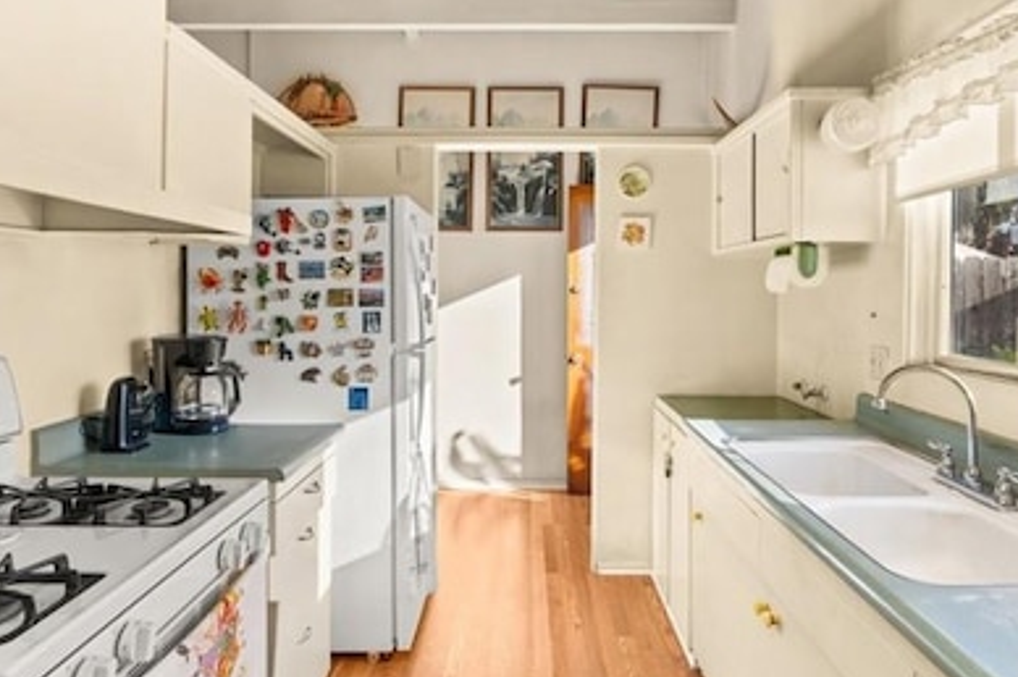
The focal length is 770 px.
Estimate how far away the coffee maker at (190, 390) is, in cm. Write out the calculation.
Endpoints: (196, 334), (196, 435)
True span ~ 30.9 cm
Span in pixels = 435 - 334 = 101 px
Depth = focal length * true span / span in pixels = 770 * 30.9 / 101 = 235.6 cm
